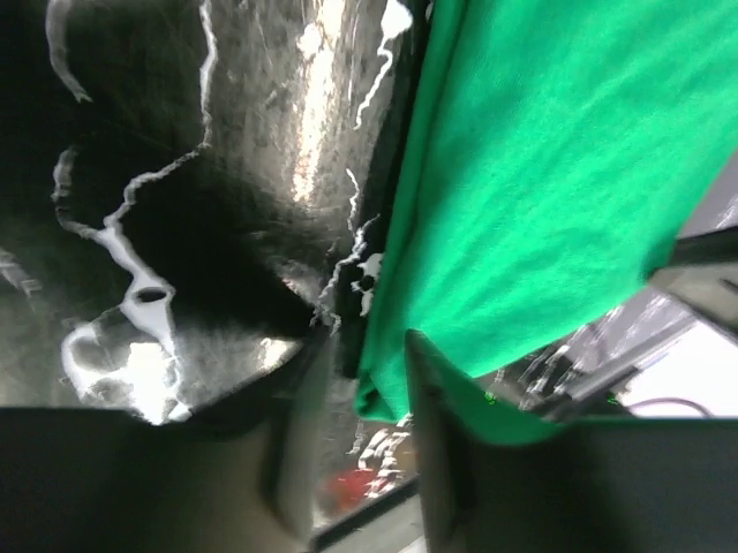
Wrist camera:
Say whether the arm needs to shift left or right to align with the green cloth at (574,127).
Answer: right
Ignoring left-right and up-down, how far ahead of the fingers along the gripper's axis is the green cloth at (574,127)? (Unit: centimetres) Just the number.
Answer: 4.7
